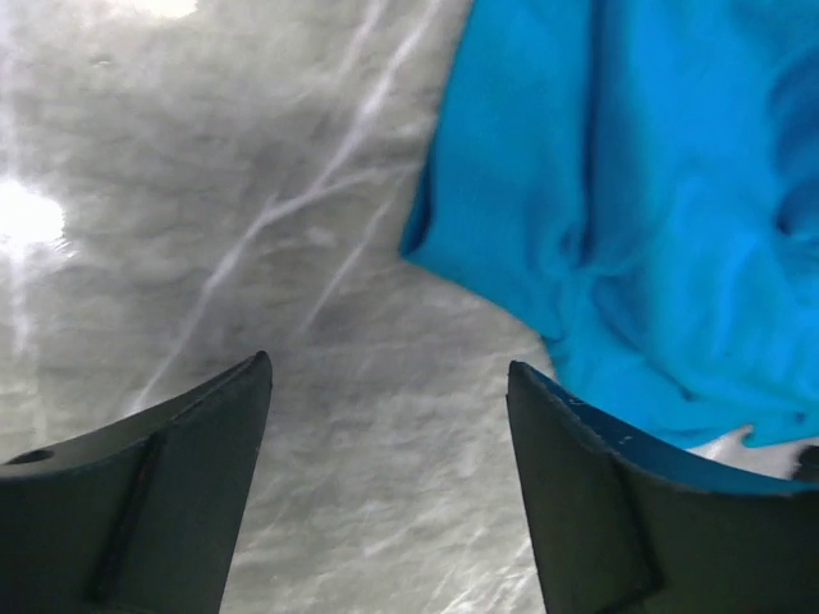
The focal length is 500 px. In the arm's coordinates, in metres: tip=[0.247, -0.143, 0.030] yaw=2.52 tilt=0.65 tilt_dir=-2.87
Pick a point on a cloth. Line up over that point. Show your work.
Cloth: at (618, 188)
Where the gripper would land: (363, 340)
Error right in the picture ≈ 0.084 m
Error up in the picture ≈ 0.048 m
Picture right, in the arm's axes = (cos(yaw), sin(yaw)) = (cos(2.52), sin(2.52)) = (-0.813, 0.582)
Picture up, in the arm's axes = (-sin(yaw), cos(yaw)) = (-0.582, -0.813)
Move = error right × picture right + error up × picture up = 0.084 × (-0.813, 0.582) + 0.048 × (-0.582, -0.813) = (-0.096, 0.010) m
Goal = tip + move = (0.247, -0.143) + (-0.096, 0.010) = (0.151, -0.133) m
Length of the move = √((-0.096)² + 0.010²) = 0.097 m
Lined up already (within 0.02 m)? 0.097 ≥ 0.02, so no
